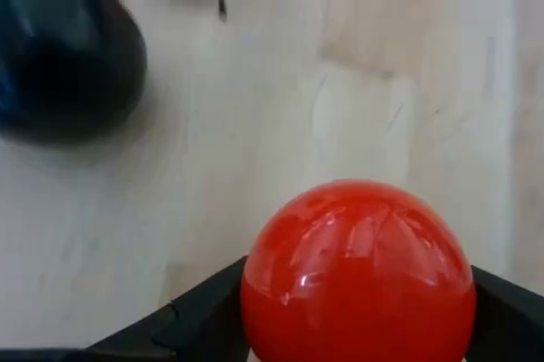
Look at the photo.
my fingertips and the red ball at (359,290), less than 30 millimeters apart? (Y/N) N
